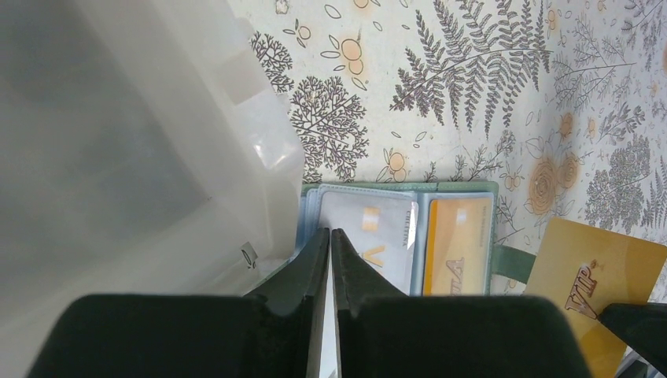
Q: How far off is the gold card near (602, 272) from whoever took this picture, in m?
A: Approx. 0.182 metres.
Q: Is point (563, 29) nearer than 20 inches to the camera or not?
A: Yes.
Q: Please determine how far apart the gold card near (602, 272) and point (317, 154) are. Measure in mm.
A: Approx. 167 millimetres.
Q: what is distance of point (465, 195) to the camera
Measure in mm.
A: Approx. 192 millimetres.
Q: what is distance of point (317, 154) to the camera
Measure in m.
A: Approx. 0.153 metres.
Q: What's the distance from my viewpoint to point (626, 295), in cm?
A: Approx. 17.9 centimetres.
